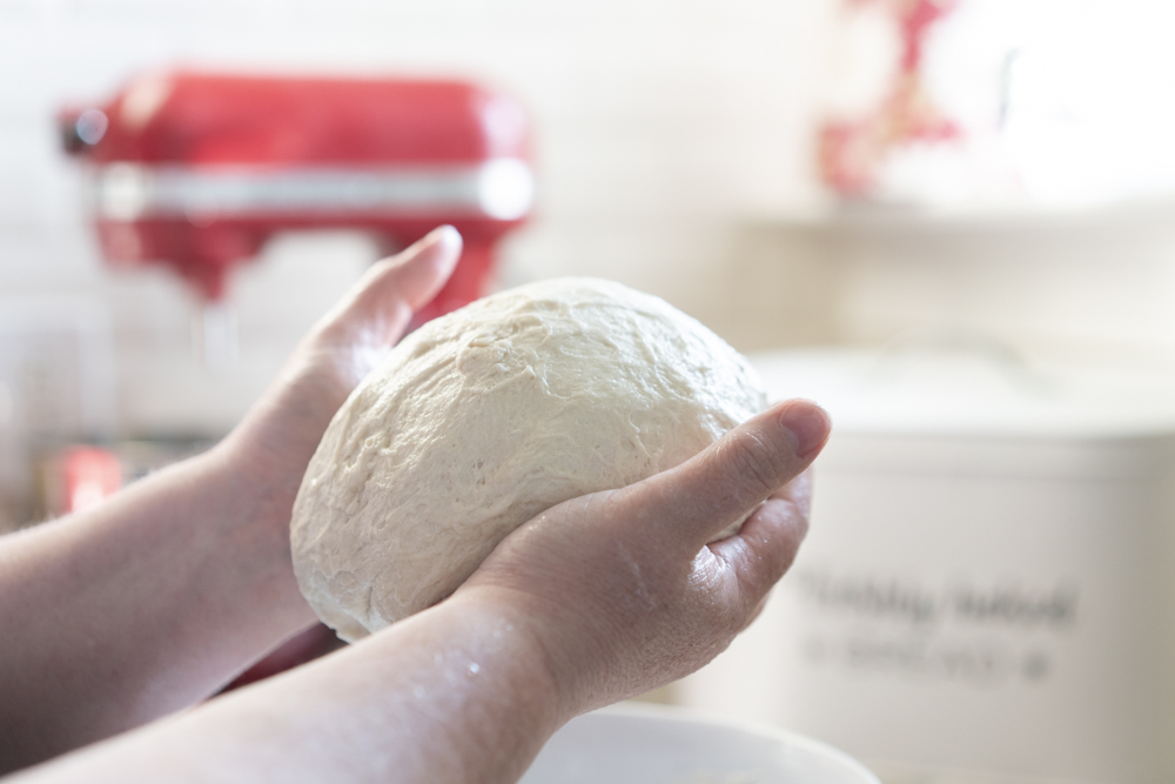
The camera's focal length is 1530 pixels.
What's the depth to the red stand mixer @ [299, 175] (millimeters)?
1093 mm.
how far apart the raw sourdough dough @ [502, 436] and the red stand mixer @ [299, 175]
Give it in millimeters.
538 mm.
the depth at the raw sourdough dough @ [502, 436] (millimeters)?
613 mm.
